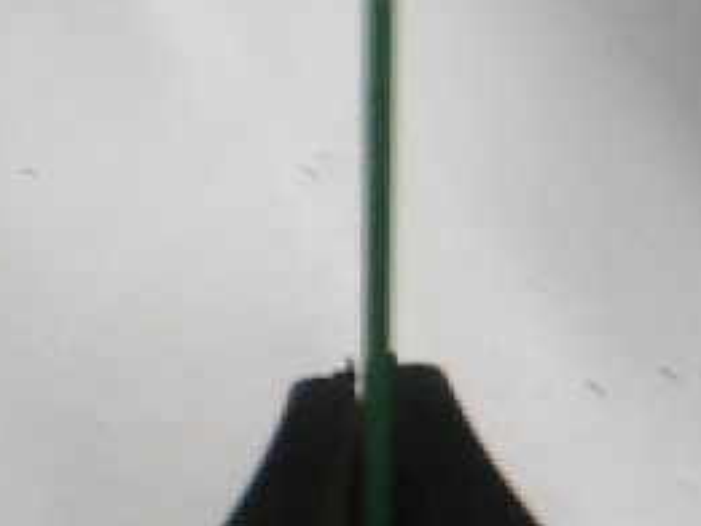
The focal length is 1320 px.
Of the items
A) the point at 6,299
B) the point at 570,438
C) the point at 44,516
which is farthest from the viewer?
the point at 6,299

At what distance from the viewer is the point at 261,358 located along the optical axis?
0.961 ft

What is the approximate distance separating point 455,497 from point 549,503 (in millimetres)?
170

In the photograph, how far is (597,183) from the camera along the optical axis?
26.9cm

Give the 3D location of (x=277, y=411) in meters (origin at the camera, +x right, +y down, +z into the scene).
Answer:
(-0.015, 0.031, 0.288)

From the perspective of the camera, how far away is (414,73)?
0.29 metres

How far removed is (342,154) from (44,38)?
102 millimetres

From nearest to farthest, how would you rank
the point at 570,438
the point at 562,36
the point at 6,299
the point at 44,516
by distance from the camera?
the point at 570,438
the point at 562,36
the point at 44,516
the point at 6,299

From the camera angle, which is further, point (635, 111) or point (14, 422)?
point (14, 422)

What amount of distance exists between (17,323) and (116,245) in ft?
0.10

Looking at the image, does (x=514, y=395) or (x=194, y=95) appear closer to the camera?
(x=514, y=395)

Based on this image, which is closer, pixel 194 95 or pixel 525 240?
pixel 525 240

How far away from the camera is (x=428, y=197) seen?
0.28 meters

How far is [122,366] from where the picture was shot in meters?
0.31

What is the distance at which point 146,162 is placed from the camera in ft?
1.06

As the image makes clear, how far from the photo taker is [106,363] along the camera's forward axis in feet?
1.02

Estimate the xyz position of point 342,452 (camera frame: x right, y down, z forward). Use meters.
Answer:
(-0.001, 0.014, 0.099)

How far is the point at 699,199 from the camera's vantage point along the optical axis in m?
0.26

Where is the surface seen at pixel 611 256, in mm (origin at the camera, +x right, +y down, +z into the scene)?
(51, -1, 263)

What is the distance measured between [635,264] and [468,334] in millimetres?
37

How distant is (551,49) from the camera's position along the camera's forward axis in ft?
0.92

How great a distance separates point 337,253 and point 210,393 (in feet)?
0.14
